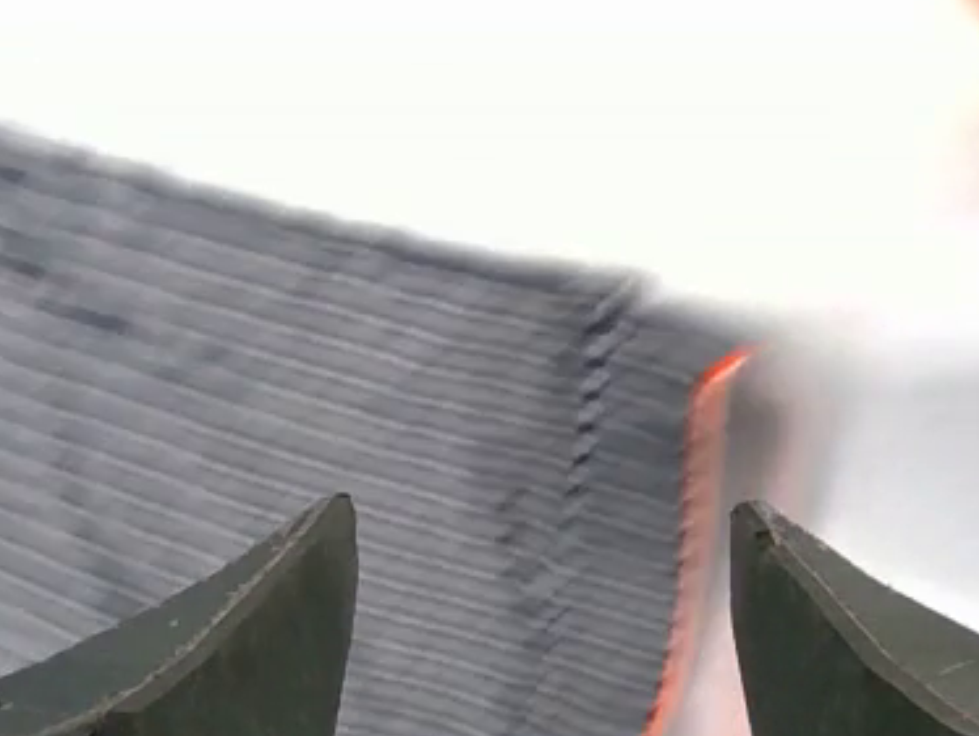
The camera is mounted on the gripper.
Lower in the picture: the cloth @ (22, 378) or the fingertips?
the fingertips
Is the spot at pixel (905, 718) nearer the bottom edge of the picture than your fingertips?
yes
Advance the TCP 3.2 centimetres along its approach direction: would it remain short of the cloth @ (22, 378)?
yes
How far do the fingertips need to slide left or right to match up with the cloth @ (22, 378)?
left: 11.4 centimetres
